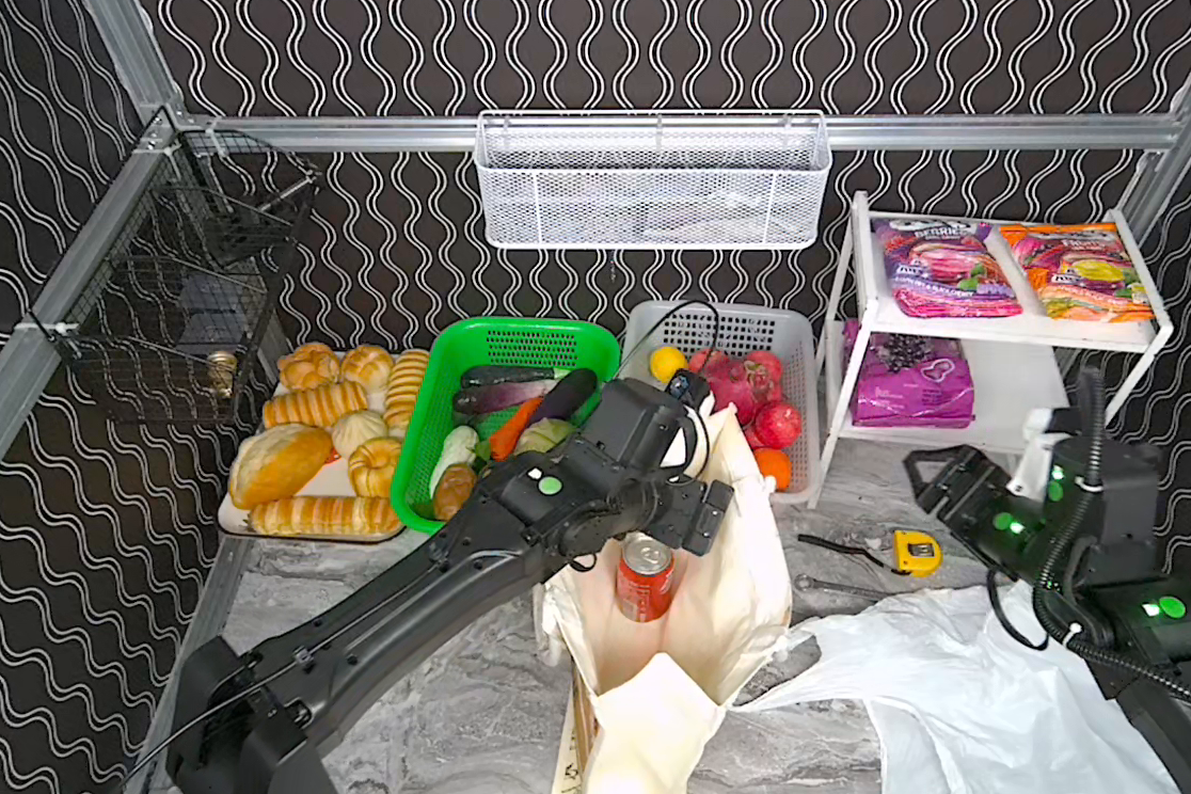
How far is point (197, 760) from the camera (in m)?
0.45
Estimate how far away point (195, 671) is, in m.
0.44
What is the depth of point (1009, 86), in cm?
93.1
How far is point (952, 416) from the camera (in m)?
0.90
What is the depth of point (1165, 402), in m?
0.99
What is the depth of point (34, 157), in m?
0.73
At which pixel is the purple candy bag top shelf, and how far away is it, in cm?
(940, 270), 81.0 cm
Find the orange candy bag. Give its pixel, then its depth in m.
(1081, 273), 0.812 m
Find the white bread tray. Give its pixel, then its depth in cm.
(333, 481), 109.7 cm
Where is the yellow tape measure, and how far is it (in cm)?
(916, 554), 100.0 cm
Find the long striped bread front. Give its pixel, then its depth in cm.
(280, 518), 102.0 cm
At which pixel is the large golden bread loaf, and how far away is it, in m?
(270, 464), 1.044 m
